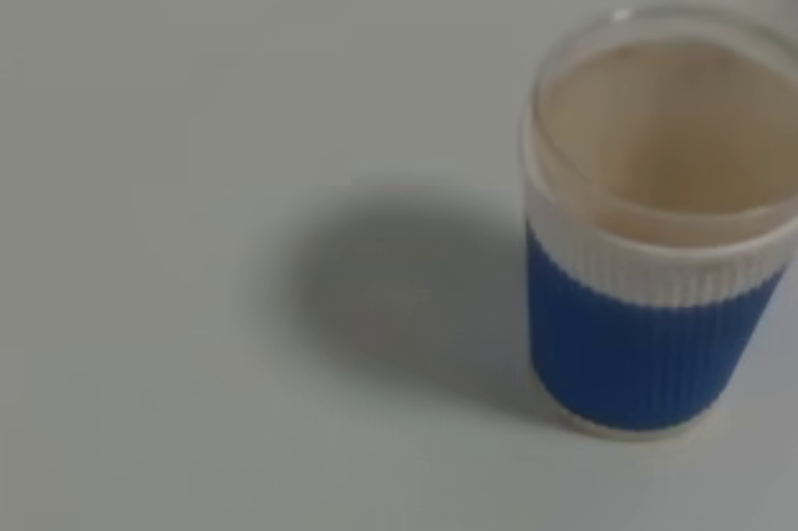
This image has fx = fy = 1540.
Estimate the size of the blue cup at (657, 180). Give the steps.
Actual span ≈ 7.0 cm
Edges: (547, 393), (741, 21)
Span in the image = sqrt((741 - 547)^2 + (393 - 21)^2) = 420 px
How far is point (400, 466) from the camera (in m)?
0.264
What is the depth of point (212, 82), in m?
0.313
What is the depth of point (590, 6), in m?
0.324
